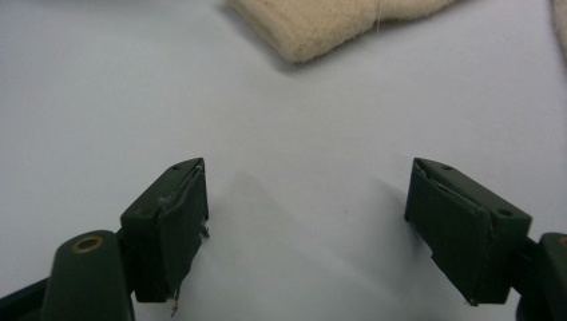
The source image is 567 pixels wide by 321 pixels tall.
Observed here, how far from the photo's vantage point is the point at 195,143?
12.2cm

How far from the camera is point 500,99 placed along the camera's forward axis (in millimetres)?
134

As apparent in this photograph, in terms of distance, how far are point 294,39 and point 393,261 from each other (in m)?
0.100

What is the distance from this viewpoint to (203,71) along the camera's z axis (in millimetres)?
141

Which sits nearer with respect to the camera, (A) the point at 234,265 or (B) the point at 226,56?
(A) the point at 234,265

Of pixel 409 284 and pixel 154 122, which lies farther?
pixel 154 122

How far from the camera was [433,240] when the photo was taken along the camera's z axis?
78 millimetres

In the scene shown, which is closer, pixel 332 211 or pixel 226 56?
pixel 332 211

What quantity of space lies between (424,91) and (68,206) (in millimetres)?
158

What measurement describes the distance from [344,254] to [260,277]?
3.0 centimetres

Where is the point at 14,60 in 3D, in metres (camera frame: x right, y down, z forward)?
(-0.136, -0.051, 0.146)

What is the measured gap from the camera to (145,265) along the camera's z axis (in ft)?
0.210

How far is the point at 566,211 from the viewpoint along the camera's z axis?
0.356 ft

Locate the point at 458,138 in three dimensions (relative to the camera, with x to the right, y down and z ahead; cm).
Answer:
(7.5, -1.0, 12.3)

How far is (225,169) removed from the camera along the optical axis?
0.382 feet

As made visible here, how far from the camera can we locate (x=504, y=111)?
13.1 cm

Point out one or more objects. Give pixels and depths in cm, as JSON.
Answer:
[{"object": "cream glove", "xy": [334, 22], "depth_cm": 13.4}]
